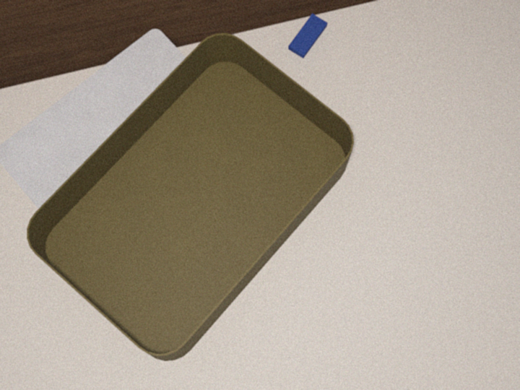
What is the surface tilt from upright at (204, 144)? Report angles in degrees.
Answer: 90
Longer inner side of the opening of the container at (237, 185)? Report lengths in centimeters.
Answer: 39
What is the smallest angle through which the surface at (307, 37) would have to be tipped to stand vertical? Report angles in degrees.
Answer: 90
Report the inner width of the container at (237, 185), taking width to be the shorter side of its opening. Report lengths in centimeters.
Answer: 25
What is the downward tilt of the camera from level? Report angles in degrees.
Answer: 74
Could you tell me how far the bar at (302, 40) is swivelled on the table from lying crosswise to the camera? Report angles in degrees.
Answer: 56
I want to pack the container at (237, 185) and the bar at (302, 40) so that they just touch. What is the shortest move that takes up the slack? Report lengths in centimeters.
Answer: 6
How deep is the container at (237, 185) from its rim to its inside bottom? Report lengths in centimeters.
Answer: 8
